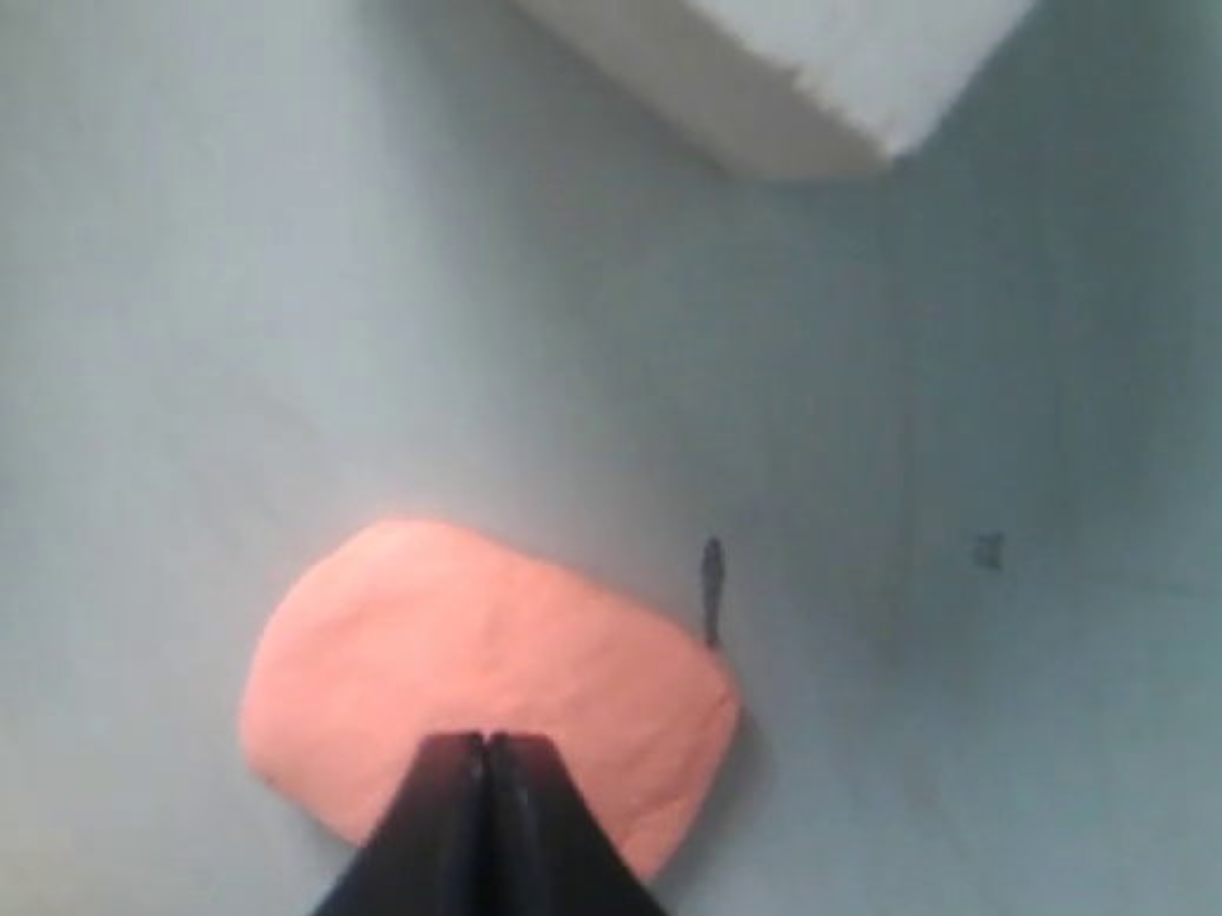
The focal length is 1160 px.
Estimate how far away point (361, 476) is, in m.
0.138
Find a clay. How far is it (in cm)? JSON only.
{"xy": [429, 629], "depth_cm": 13.0}
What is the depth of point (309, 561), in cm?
14.1
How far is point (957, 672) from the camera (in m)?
0.140
